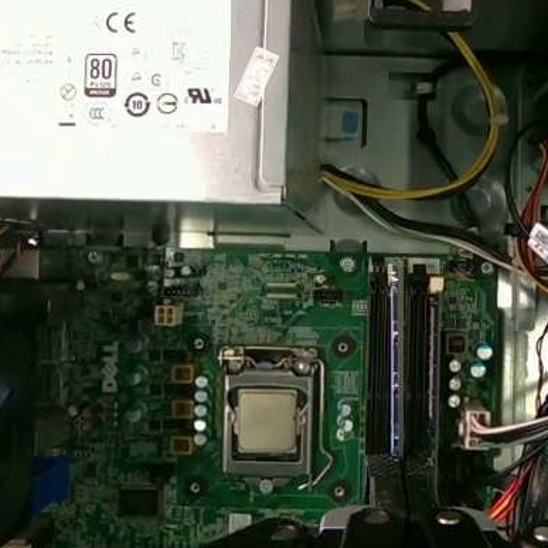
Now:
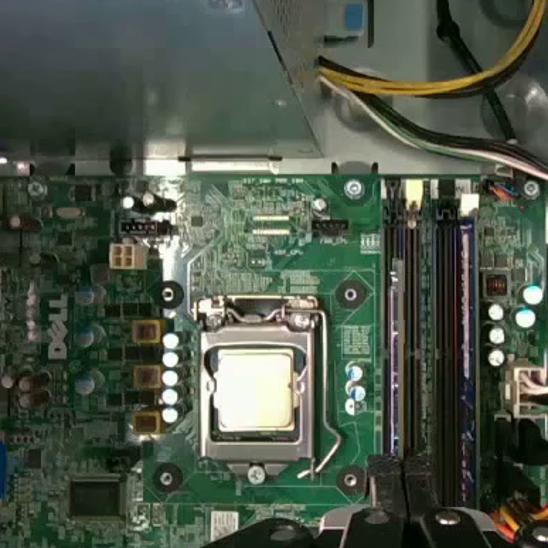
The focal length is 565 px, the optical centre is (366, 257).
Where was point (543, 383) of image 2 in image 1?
[487, 423]
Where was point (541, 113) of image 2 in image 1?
[498, 205]
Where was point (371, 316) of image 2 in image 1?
[359, 364]
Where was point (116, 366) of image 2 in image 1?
[157, 398]
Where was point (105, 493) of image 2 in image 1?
[146, 498]
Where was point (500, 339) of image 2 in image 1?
[457, 386]
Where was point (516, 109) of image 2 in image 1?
[478, 200]
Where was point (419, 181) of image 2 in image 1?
[399, 259]
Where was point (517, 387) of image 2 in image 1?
[468, 425]
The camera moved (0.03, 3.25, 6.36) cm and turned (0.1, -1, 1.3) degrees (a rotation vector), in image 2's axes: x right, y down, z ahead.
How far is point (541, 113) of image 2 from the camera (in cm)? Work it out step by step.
In image 1: (498, 205)
Lens distortion: small
Corrected for the turn = (498, 205) rotated by (-0.1, 1, -1.3) degrees = (507, 203)
Disparity in y = 203 - 113 = 90 px
Pixels from centre = 203 - 257 = -54 px
Depth = (focal length × move down - pixels from centre × move ahead) / disparity = (565 × 3.25 - (-54) × 6.36) / 90 = (1836.25 - (-343.44)) / 90 = 2179.69 / 90 = 24.2 cm
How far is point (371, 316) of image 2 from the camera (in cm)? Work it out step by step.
In image 1: (359, 364)
Lens distortion: small
Corrected for the turn = (359, 364) rotated by (-0.1, 1, -1.3) degrees = (371, 365)
Disparity in y = 365 - 316 = 49 px
Pixels from centre = 365 - 257 = 108 px
Depth = (focal length × move down - pixels from centre × move ahead) / disparity = (565 × 3.25 - 108 × 6.36) / 49 = (1836.25 - 686.88) / 49 = 1149.37 / 49 = 23.5 cm
